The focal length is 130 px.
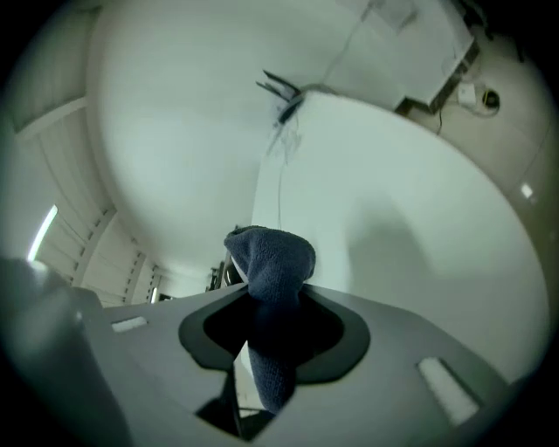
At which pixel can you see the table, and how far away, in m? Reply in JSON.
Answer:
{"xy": [394, 202], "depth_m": 0.090}

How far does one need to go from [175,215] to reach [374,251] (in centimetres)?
197.5

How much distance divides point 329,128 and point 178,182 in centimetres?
141.0

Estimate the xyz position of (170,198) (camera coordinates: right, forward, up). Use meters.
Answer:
(-1.229, 1.256, 0.247)

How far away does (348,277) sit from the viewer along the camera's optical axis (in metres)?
0.11

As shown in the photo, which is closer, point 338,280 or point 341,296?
point 341,296

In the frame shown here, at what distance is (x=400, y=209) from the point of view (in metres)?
0.08

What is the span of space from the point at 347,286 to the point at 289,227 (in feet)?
0.54

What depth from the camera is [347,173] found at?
0.16 meters

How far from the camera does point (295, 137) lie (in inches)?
17.04

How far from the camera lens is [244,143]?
0.88 m

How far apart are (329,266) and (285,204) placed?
208 mm

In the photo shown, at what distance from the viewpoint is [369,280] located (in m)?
0.09

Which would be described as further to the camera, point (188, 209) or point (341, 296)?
point (188, 209)

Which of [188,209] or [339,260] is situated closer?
[339,260]

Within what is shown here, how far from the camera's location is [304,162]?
297 millimetres

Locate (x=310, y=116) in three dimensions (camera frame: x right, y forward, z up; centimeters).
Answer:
(10.8, 37.5, 35.2)

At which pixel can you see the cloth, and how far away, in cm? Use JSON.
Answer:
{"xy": [271, 261], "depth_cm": 8.8}

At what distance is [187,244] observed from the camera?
2049 mm

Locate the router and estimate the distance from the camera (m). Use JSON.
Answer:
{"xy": [290, 110], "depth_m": 0.509}
